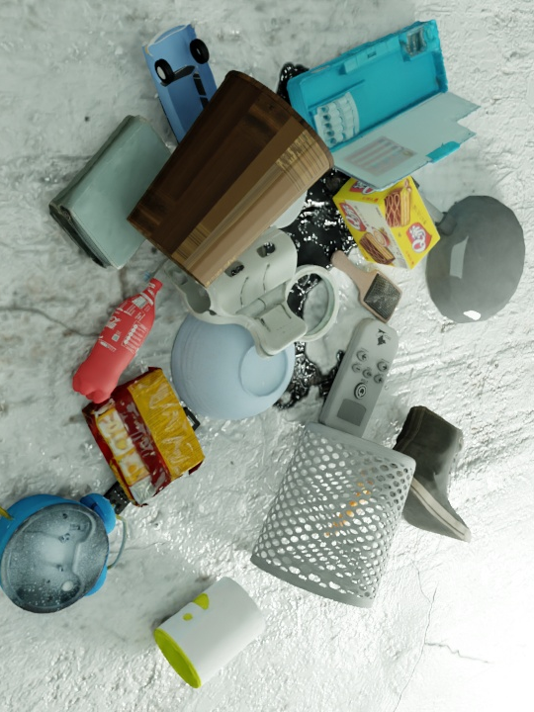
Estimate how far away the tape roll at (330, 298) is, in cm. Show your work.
Opposite edges: (311, 264), (311, 342)
Physical size parallel to the image plane ≈ 9.3 cm
Size in the image = 342 − 264 = 78 px
Focal length ≈ 910 px
Distance from the camera = focal length × physical size ÷ size in the image = 910 × 9.3 ÷ 78 = 108.5 cm
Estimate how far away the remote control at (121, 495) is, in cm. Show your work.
Opposite edges: (195, 415), (111, 504)
Physical size parallel to the image plane ≈ 13.6 cm
Size in the image = √((195 − 111)² + (504 − 415)²) = 122 px
Distance from the camera = focal length × physical size ÷ size in the image = 910 × 13.6 ÷ 122 = 101.4 cm
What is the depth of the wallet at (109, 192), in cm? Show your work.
Opposite edges: (165, 143), (76, 243)
Physical size parallel to the image plane ≈ 13.1 cm
Size in the image = √((165 − 76)² + (243 − 143)²) = 134 px
Distance from the camera = focal length × physical size ÷ size in the image = 910 × 13.1 ÷ 134 = 89.0 cm
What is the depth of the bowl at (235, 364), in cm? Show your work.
Opposite edges: (170, 367), (293, 367)
Physical size parallel to the image plane ≈ 13.8 cm
Size in the image = 293 − 170 = 123 px
Distance from the camera = focal length × physical size ÷ size in the image = 910 × 13.8 ÷ 123 = 102.1 cm
